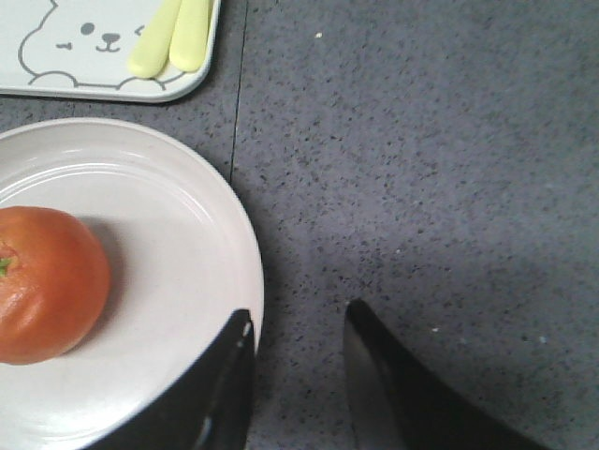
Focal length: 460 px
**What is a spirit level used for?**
It is used to check whether a surface is perfectly horizontal or vertical.

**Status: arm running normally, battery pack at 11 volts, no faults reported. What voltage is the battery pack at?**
11 volts

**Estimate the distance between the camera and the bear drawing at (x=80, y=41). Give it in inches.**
12.1 inches

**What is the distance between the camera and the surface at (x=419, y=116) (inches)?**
11.2 inches

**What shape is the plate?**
Round

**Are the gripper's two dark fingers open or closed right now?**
They are open, with a gap between them.

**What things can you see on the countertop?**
A plate, a red-orange tomato-like item, a white board with an animal face, pale yellow-green handles

